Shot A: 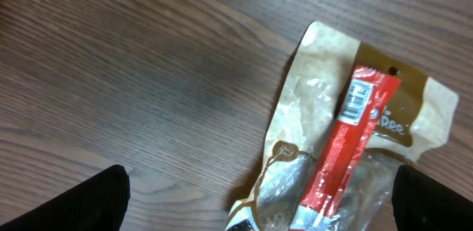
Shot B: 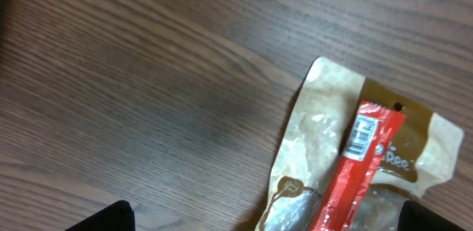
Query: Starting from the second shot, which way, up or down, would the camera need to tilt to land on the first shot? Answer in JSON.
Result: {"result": "down"}
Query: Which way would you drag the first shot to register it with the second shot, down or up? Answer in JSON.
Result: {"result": "down"}
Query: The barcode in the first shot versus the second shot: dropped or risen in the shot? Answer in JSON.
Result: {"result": "risen"}
